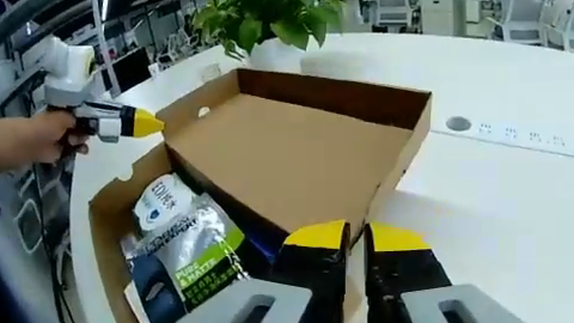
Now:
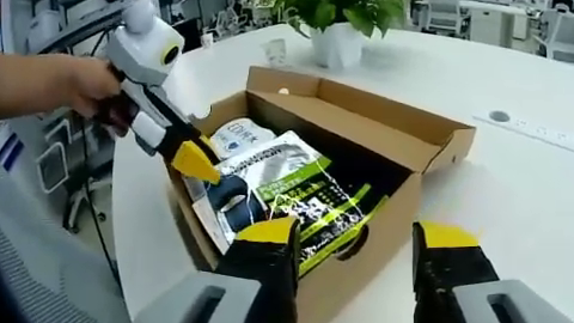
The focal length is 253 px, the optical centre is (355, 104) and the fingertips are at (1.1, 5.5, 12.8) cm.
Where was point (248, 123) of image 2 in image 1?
[171, 181]
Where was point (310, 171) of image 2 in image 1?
[222, 251]
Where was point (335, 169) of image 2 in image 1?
[245, 247]
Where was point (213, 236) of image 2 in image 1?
out of view
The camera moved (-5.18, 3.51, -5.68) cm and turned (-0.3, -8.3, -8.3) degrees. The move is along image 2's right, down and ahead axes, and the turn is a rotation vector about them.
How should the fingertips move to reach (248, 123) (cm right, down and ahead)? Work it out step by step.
Match in image 1: (171, 181)
Lens distortion: too large to triangulate
Depth ≈ 32.0 cm
Right of the camera ≈ -14.5 cm
Down from the camera ≈ 2.6 cm
Offset = (right, down, depth) − fingertips = (-14.5, 2.6, 32.0) − (1.1, 5.5, 12.8) = (-15.6, -2.9, 19.2) cm
If I closed now, would that point be between the fingertips? no
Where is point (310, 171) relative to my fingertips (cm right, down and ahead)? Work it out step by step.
Match in image 1: (222, 251)
Lens distortion: too large to triangulate
Depth ≈ 22.2 cm
Right of the camera ≈ -4.1 cm
Down from the camera ≈ 6.1 cm
Offset = (right, down, depth) − fingertips = (-4.1, 6.1, 22.2) − (1.1, 5.5, 12.8) = (-5.2, 0.6, 9.4) cm
If I closed now, would that point be between the fingertips? no
